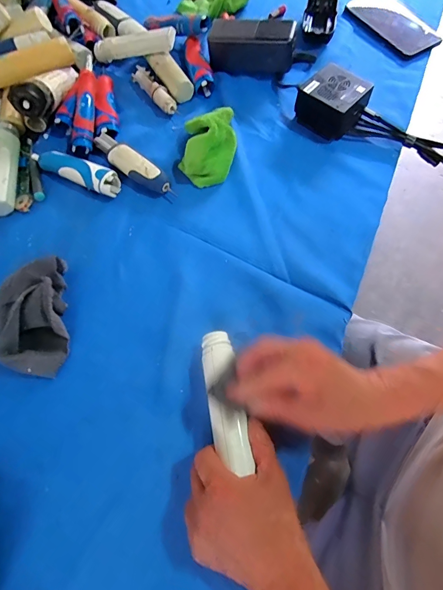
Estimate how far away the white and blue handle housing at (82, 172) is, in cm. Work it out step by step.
Edges: (31, 155), (120, 187)
Actual span: about 13.0 cm
Apparent span = sqrt((120 - 31)^2 + (187 - 155)^2) = 95 px
Focal length: about 330 px
Depth = focal length * actual span / apparent span = 330 * 13.0 / 95 = 45.2 cm
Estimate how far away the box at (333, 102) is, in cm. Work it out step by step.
Edges: (347, 71), (312, 132)
Actual span: about 9.9 cm
Apparent span = sqrt((347 - 312)^2 + (132 - 71)^2) = 70 px
Depth = focal length * actual span / apparent span = 330 * 9.9 / 70 = 46.7 cm
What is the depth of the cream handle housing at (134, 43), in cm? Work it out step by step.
Edges: (93, 52), (175, 38)
Actual span: about 12.9 cm
Apparent span = sqrt((175 - 93)^2 + (52 - 38)^2) = 83 px
Depth = focal length * actual span / apparent span = 330 * 12.9 / 83 = 51.3 cm
